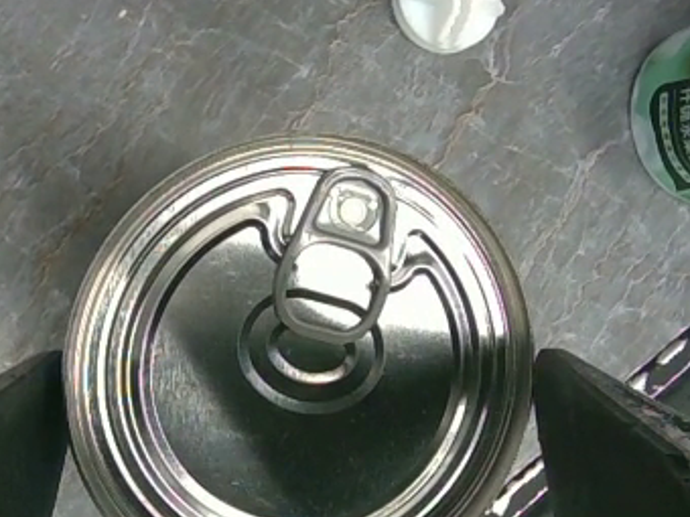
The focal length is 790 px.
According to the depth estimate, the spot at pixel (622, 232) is two hundred eighty-three millimetres from the camera.
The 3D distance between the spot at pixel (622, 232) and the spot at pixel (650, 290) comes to twenty-four millimetres.
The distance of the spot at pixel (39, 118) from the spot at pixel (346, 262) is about one hundred thirty-seven millimetres.
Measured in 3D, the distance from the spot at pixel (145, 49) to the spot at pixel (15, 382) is one hundred thirty-six millimetres.
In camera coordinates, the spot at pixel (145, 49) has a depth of two hundred thirty-four millimetres.
